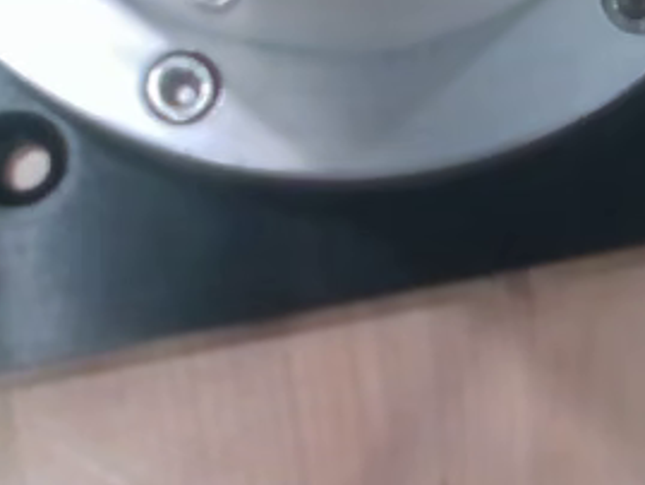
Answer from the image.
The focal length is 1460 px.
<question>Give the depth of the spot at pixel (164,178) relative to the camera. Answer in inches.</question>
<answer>approx. 7.1 inches</answer>
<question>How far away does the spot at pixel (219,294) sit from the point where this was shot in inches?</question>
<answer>approx. 7.0 inches</answer>
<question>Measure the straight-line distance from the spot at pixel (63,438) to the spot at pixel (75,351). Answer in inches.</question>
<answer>approx. 0.5 inches</answer>
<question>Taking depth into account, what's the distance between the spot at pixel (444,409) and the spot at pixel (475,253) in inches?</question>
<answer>approx. 0.8 inches</answer>
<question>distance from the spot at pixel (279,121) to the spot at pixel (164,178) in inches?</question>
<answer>approx. 0.7 inches</answer>
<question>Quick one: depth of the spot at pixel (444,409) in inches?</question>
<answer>approx. 7.1 inches</answer>
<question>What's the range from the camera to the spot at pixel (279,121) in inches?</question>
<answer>approx. 6.7 inches</answer>
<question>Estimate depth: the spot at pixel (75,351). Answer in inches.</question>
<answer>approx. 7.0 inches</answer>
